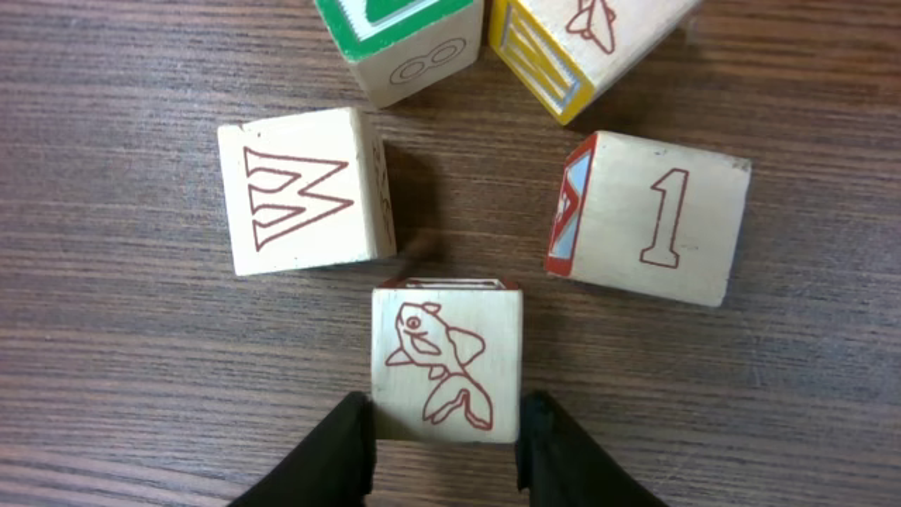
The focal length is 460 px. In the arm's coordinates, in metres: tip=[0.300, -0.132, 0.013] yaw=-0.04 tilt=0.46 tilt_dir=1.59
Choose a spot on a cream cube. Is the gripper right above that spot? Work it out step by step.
Cream cube: at (304, 173)
Spot straight below the gripper: (446, 416)
Gap right in the image ≈ -0.027 m
Gap up in the image ≈ 0.049 m
Image right, in the arm's axes = (cos(yaw), sin(yaw)) = (cos(-0.04), sin(-0.04)) = (0.999, -0.040)
Image up, in the arm's axes = (-sin(yaw), cos(yaw)) = (0.040, 0.999)
Move = gap right × image right + gap up × image up = -0.027 × (0.999, -0.040) + 0.049 × (0.040, 0.999) = (-0.025, 0.050) m
New position = tip + move = (0.300, -0.132) + (-0.025, 0.050) = (0.275, -0.082) m
Distance to move = √((-0.025)² + 0.050²) = 0.056 m
Lined up (within 0.02 m)? 0.056 ≥ 0.02, so no
